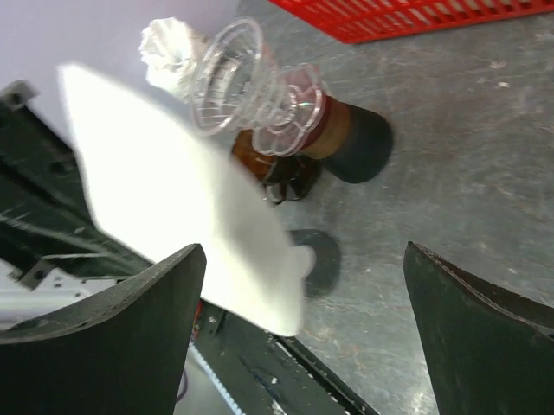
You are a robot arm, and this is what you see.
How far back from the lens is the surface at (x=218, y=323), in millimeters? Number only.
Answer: 584
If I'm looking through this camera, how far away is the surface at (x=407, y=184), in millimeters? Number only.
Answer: 399
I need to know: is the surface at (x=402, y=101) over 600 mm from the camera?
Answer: nope
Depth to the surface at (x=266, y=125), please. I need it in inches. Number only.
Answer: 13.8
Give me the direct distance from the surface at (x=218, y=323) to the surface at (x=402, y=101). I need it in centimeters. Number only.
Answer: 41.6
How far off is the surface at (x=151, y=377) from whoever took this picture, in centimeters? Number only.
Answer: 10.2
